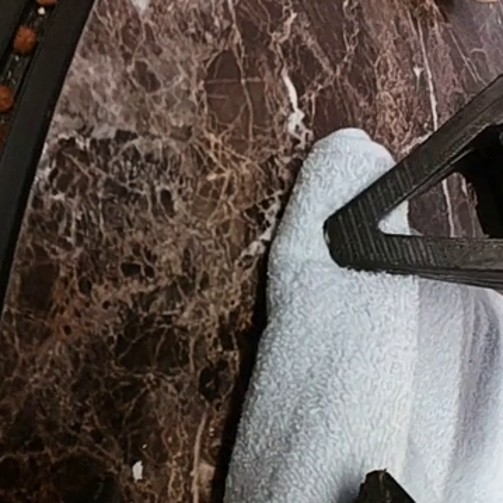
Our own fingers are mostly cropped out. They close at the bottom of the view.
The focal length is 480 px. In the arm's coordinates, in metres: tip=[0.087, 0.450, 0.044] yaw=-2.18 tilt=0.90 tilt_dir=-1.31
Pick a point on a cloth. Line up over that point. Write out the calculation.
Cloth: pixel (387, 371)
Spot straight below the gripper: (158, 464)
Offset right in the picture ≈ 0.057 m
Offset up in the picture ≈ 0.024 m
Picture right, in the arm's axes = (cos(yaw), sin(yaw)) = (cos(-2.18), sin(-2.18)) = (-0.572, -0.820)
Picture up, in the arm's axes = (-sin(yaw), cos(yaw)) = (0.820, -0.572)
Move = offset right · picture right + offset up · picture up = 0.057 · (-0.572, -0.820) + 0.024 · (0.820, -0.572) = (-0.013, -0.060) m
Goal = tip + move = (0.087, 0.450) + (-0.013, -0.060) = (0.074, 0.390) m
Length of the move = √((-0.013)² + (-0.060)²) = 0.061 m
Already lined up (within 0.02 m)? 0.061 ≥ 0.02, so no
